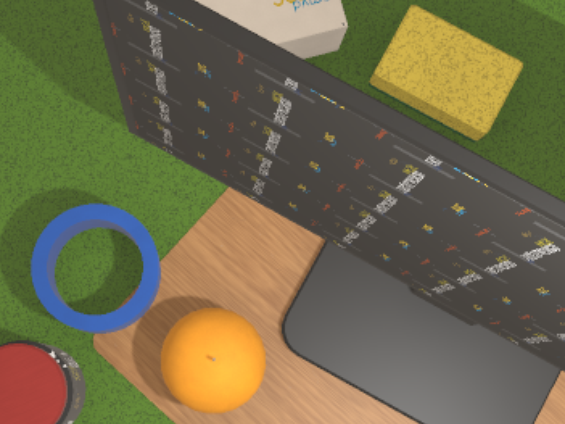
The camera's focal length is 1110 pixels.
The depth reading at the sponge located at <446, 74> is 92cm.
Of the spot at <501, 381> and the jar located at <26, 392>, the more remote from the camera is the spot at <501, 381>.
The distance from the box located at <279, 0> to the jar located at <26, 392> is 36cm.
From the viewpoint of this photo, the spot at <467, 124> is 92cm away.
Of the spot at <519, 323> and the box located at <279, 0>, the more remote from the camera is the box located at <279, 0>.
